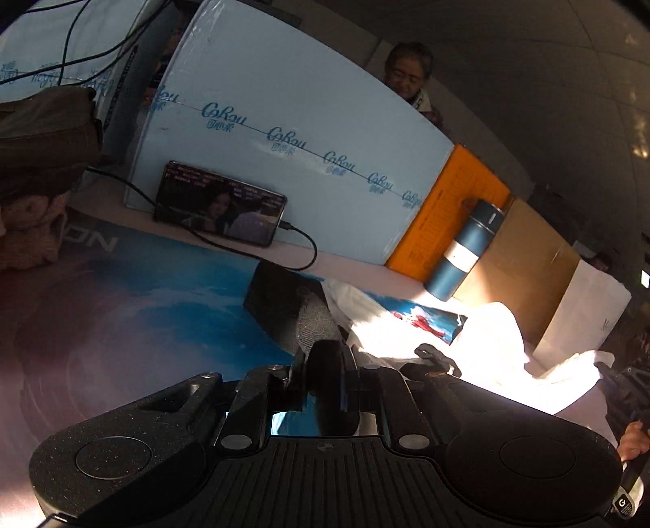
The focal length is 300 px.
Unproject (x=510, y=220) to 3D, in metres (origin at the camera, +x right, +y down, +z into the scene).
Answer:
(0.404, -0.127, 0.571)

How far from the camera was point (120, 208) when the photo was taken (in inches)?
11.50

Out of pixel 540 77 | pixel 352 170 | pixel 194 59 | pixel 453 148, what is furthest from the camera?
pixel 540 77

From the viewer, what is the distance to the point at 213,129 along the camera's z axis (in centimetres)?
30.0

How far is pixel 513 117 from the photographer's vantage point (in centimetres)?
310.1

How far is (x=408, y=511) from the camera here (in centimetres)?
4.0

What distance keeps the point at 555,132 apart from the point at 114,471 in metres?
4.292

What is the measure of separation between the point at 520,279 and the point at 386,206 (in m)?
0.406

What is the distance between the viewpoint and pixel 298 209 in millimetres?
418

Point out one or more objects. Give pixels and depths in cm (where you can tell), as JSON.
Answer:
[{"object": "garment", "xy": [467, 345]}, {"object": "blue mat", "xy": [142, 309], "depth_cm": 19.6}]

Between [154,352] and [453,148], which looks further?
[453,148]

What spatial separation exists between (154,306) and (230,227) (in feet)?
0.576

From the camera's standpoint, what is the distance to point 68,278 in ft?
0.559

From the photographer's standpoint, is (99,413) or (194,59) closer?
(99,413)

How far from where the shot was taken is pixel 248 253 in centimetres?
35.6

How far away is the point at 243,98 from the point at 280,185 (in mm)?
126

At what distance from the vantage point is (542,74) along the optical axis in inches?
70.93

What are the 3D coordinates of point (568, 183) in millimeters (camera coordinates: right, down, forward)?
(3996, -1564, 3642)
